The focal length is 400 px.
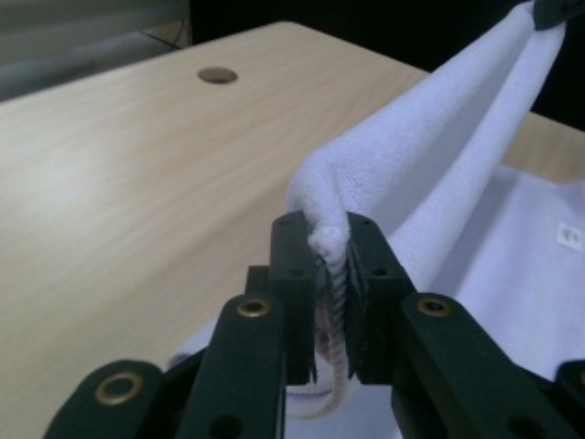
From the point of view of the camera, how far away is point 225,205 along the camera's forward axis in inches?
12.56

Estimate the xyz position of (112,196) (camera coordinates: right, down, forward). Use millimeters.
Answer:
(-142, -18, 309)

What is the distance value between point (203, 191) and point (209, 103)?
0.149 m

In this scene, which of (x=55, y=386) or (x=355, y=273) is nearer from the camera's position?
(x=355, y=273)

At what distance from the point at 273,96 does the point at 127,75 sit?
0.171m

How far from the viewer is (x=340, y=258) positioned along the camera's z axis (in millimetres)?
93

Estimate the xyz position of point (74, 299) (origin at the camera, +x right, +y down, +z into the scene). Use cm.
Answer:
(-13.5, 4.9, 24.0)

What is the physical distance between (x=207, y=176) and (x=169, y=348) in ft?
0.528

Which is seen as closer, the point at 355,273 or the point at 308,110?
the point at 355,273

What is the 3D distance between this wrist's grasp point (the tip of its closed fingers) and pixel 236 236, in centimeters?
18.9

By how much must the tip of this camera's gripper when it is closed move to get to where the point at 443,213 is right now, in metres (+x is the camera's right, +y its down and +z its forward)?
(0.065, -0.011, 0.079)

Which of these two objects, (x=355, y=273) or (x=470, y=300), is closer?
(x=355, y=273)

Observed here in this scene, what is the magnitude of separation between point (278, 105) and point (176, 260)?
0.248 m

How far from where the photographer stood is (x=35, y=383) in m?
0.203

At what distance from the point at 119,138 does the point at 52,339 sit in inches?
8.08

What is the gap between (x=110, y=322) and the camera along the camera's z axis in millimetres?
233

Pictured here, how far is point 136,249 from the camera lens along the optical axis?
0.274 metres

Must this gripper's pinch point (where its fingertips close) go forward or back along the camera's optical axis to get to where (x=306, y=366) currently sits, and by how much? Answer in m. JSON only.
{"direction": "back", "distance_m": 0.035}

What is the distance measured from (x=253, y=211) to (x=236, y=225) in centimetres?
2.2

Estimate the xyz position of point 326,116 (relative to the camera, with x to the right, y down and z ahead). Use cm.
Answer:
(3.8, -11.6, 44.8)

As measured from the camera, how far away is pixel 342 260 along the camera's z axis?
3.65 inches

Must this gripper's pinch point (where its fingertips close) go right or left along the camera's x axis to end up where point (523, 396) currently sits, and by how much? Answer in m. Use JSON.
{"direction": "right", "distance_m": 0.022}

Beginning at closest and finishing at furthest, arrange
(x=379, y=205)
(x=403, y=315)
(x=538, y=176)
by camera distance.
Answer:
(x=403, y=315)
(x=379, y=205)
(x=538, y=176)

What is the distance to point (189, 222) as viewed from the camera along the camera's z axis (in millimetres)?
300

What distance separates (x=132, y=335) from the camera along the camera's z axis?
0.751 ft

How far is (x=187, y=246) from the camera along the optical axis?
0.283m

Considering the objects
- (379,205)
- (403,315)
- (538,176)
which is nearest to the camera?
(403,315)
